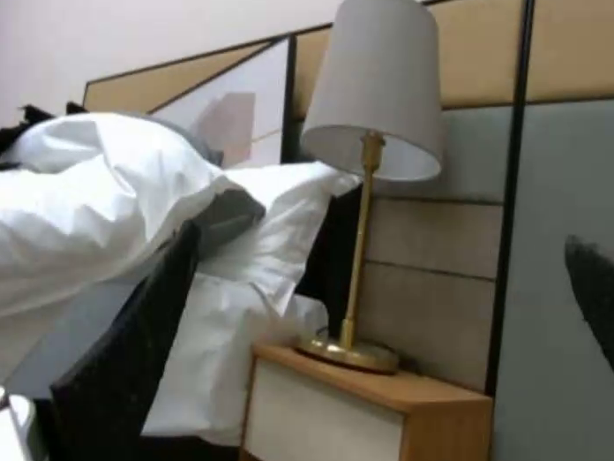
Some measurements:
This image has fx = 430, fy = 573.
farthest of the spot at pixel [158, 199] and the spot at pixel [200, 53]: The spot at pixel [200, 53]
which nearer the spot at pixel [128, 34] vs the spot at pixel [541, 282]: The spot at pixel [541, 282]
distance between the spot at pixel [272, 273] and the spot at pixel [158, 199]: 11 in
camera depth of the spot at pixel [204, 351]: 31 in
range to the spot at pixel [399, 279]: 40 in
the spot at pixel [272, 273] distance from viewpoint: 37 in
distance the spot at pixel [541, 282] to the spot at pixel [204, 351]: 26 in
